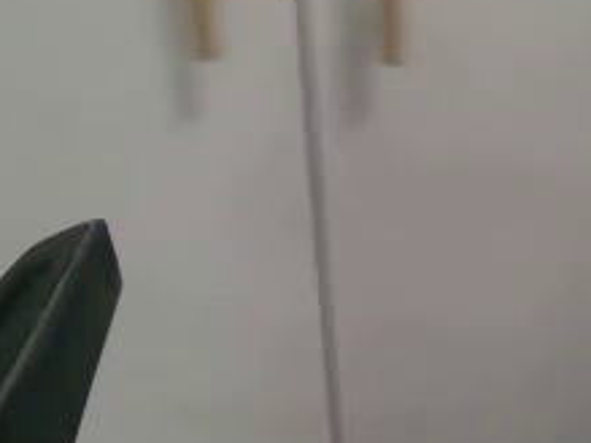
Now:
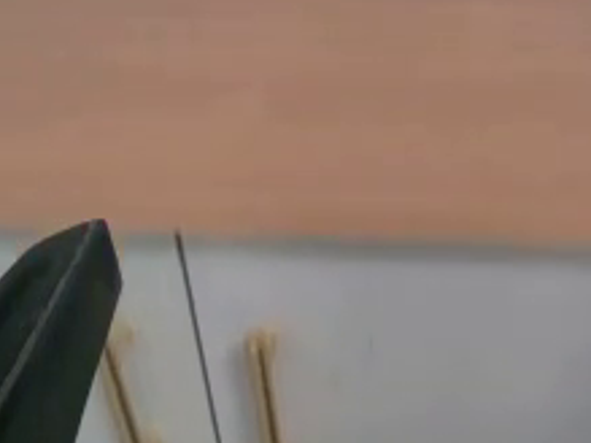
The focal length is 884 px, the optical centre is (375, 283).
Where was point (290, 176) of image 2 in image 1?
out of view
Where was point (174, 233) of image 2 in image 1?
out of view
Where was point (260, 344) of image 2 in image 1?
out of view
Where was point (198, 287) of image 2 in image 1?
out of view
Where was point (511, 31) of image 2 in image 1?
out of view
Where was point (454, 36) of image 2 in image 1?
out of view
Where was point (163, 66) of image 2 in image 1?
out of view
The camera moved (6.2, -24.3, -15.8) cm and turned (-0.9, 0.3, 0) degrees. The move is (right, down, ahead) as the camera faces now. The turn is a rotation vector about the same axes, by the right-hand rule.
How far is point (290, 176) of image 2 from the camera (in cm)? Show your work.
Same point in image 1: out of view, so can't triangulate
Depth ~ 40.6 cm
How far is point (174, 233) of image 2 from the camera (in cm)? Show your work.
Same point in image 1: out of view, so can't triangulate
Depth ~ 40.3 cm
